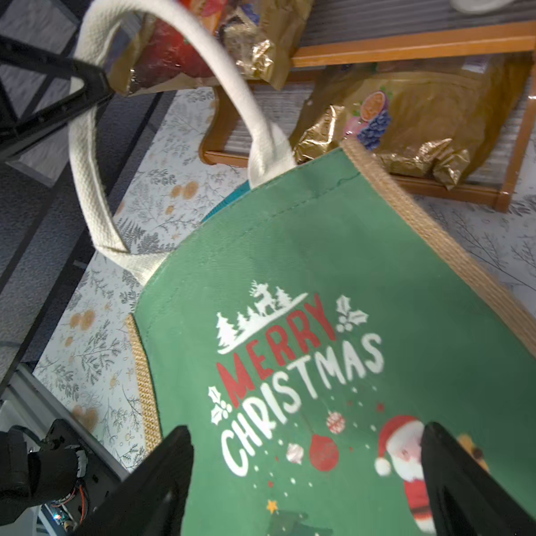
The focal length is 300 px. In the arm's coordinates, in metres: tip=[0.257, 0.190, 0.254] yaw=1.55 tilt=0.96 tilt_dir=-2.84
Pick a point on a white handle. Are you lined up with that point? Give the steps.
White handle: at (87, 185)
Going straight down, the gripper lands at: (366, 433)
Gap right in the image ≈ -0.159 m
Gap up in the image ≈ 0.140 m
Image right, in the arm's axes = (cos(yaw), sin(yaw)) = (cos(1.55), sin(1.55)) = (0.021, 1.000)
Image up, in the arm's axes = (-sin(yaw), cos(yaw)) = (-1.000, 0.021)
Move = gap right × image right + gap up × image up = -0.159 × (0.021, 1.000) + 0.140 × (-1.000, 0.021) = (-0.143, -0.156) m
New position = tip + move = (0.257, 0.190) + (-0.143, -0.156) = (0.114, 0.034) m
Length of the move = √((-0.143)² + (-0.156)²) = 0.212 m
Lined up (within 0.02 m)? 0.212 ≥ 0.02, so no
